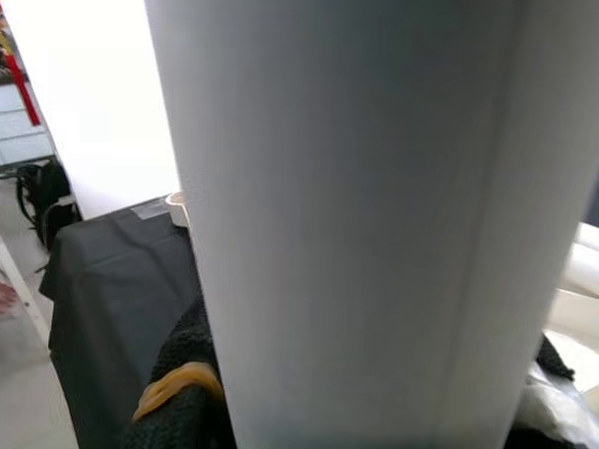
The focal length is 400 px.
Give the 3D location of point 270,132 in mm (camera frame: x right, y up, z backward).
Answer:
(-3, 10, -43)

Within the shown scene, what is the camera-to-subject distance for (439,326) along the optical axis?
0.05 m

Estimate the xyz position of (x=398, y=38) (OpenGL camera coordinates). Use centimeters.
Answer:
(0.9, 1.7, -3.6)

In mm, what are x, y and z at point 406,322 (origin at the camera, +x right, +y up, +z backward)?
(13, -12, -49)

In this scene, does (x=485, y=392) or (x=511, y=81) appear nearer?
(x=511, y=81)

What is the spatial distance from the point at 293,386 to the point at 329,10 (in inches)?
1.89

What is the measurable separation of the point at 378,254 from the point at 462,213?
0.01 m

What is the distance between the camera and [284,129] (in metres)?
0.04

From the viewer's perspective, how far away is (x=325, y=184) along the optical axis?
4.3 cm

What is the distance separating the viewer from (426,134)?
0.04 m

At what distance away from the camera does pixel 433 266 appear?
4.5 cm

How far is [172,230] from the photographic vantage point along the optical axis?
51.3cm

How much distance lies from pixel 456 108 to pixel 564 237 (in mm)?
24

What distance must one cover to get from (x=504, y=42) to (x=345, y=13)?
0.01 metres

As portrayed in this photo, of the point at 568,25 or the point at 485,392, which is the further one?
the point at 485,392

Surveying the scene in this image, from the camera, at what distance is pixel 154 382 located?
0.07m

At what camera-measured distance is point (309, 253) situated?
47 millimetres

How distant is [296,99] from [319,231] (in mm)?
15

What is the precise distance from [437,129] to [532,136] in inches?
0.40

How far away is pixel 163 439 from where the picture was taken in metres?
0.06
